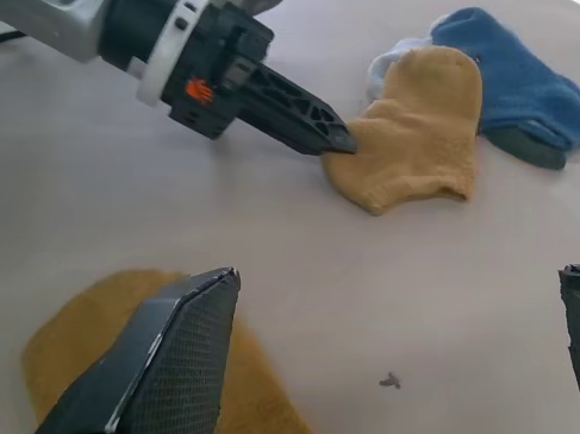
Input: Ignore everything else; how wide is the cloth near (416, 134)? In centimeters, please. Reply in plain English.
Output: To grasp the cloth near (416, 134), the gripper must open about 8.0 cm.
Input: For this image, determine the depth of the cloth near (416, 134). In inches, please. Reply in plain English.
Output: Measured from the camera, the cloth near (416, 134) is 11.4 in away.
